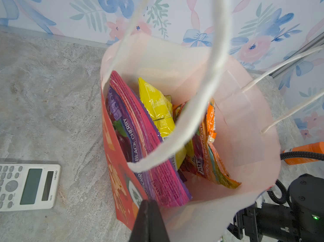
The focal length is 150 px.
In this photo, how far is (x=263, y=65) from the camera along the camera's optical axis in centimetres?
77.4

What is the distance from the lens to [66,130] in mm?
328

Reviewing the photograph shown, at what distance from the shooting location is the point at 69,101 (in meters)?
0.357

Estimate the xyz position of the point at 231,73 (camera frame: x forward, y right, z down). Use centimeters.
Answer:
(21.8, 9.7, -6.3)

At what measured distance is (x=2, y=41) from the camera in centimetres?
35.1

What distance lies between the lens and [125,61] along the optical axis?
16.3 centimetres

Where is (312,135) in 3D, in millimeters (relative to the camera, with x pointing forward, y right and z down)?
(698, 655, 58)

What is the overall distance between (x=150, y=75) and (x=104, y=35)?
38.1cm

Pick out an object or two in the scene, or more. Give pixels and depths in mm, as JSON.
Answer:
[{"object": "purple packet", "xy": [144, 148], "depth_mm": 129}, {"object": "orange packet", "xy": [209, 152], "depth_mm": 194}, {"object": "yellow packet", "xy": [157, 105], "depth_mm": 182}]

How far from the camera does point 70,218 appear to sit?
0.271 m

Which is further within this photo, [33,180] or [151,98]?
[33,180]

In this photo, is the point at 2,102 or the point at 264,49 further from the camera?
the point at 264,49

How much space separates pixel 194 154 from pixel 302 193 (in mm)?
174

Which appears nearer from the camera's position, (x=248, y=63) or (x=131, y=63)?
(x=131, y=63)

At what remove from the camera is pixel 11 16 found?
1.220ft

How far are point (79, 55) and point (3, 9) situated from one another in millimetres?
206

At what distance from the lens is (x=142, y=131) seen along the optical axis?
130mm

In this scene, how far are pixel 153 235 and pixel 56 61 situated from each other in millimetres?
478
